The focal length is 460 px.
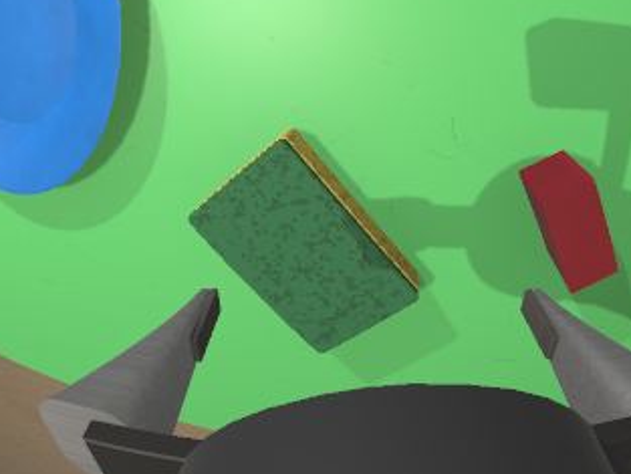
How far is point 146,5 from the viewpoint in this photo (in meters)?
0.215

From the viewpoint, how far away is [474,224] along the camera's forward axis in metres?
0.243

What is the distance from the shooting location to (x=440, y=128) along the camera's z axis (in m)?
0.221

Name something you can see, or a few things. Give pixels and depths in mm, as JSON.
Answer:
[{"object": "plate", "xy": [21, 33], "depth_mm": 230}, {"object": "block", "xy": [571, 220], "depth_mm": 187}, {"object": "sponge", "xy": [305, 245], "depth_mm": 235}]

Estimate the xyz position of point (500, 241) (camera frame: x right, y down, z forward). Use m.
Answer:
(0.105, 0.004, 0.245)

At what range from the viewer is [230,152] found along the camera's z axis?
247 millimetres

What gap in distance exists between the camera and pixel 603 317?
0.260m

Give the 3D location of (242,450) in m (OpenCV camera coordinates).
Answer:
(-0.010, 0.029, 0.057)

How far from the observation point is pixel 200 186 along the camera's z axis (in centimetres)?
26.0

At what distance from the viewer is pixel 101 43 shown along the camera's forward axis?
0.703ft

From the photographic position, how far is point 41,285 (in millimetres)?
331
